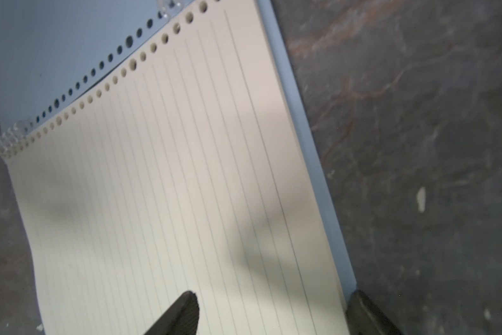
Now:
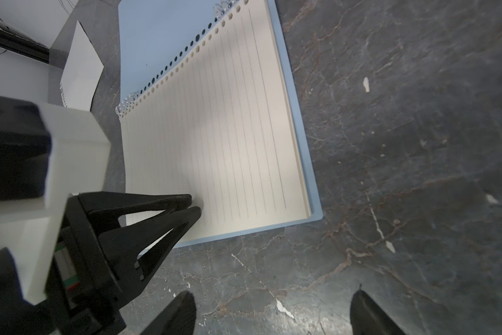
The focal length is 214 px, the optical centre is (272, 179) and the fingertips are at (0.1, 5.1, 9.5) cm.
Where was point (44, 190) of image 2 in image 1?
out of view
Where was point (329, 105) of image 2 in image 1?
[358, 206]
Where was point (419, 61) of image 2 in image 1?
out of view
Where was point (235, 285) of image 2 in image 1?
out of view
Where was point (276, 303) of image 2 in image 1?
out of view
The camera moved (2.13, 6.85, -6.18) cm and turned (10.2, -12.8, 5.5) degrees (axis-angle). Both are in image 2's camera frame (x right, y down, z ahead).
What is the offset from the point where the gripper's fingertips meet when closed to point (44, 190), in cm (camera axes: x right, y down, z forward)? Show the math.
In image 1: out of view, so can't triangulate
Estimated depth ≈ 9.0 cm
Right of the camera = (x - centre x) * depth / focal length = (44 - 272) * 9.0 / 214 = -9.6 cm
Down from the camera = (y - centre y) * depth / focal length = (190 - 179) * 9.0 / 214 = 0.5 cm
From the fingertips = (right, down, depth) - fingertips = (-9.6, 0.5, 9.0) - (0.1, 5.1, 9.5) = (-9.7, -4.6, -0.5) cm
Between the fingers? no
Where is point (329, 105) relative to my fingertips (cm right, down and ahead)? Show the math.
In image 1: (358, 206)
Lens distortion: small
Corrected for the turn = (358, 206) rotated by (-10.2, 12.8, -5.5) degrees = (430, 240)
Shift in y = 240 - 105 = 135 px
Pixels from centre = 240 - 179 = 61 px
Depth = (focal length * move down - pixels from centre * move ahead) / shift = (214 * 6.85 - 61 * (-6.18)) / 135 = (1465.9 - (-376.98)) / 135 = 1842.88 / 135 = 13.7 cm
Right of the camera ≈ 3.6 cm
Down from the camera ≈ -4.4 cm
From the fingertips = (right, down, depth) - fingertips = (3.6, -4.4, 13.7) - (0.1, 5.1, 9.5) = (3.5, -9.5, 4.2) cm
Between the fingers? no
